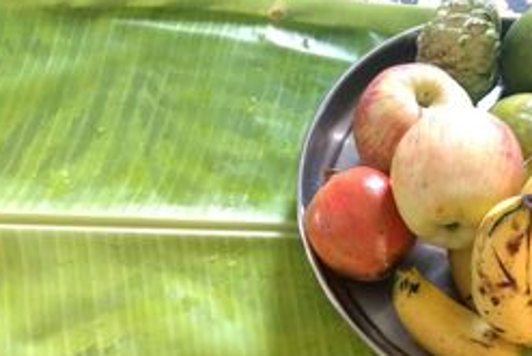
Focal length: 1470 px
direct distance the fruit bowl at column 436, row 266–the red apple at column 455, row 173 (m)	0.09
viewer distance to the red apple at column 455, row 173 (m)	0.79
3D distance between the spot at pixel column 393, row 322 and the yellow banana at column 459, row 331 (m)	0.05
